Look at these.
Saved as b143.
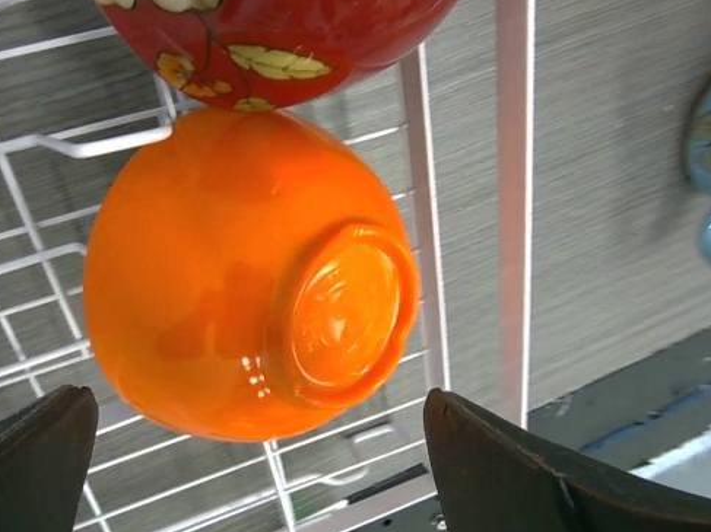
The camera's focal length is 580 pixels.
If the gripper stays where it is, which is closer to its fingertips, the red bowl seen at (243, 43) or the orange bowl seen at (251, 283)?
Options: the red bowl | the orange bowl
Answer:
the orange bowl
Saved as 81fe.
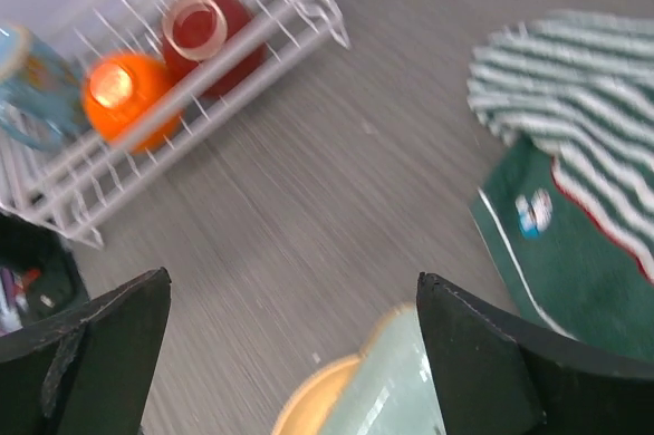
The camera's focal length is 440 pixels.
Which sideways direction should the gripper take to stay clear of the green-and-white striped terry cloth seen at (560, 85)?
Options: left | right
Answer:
left
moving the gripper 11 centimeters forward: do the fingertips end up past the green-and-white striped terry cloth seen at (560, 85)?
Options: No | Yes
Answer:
No
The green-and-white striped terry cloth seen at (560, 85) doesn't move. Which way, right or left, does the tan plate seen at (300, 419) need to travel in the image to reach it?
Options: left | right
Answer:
right
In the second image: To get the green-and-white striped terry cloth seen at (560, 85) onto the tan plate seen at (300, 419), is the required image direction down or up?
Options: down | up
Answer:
down
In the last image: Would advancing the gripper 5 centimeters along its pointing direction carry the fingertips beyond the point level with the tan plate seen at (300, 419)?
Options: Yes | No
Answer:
Yes
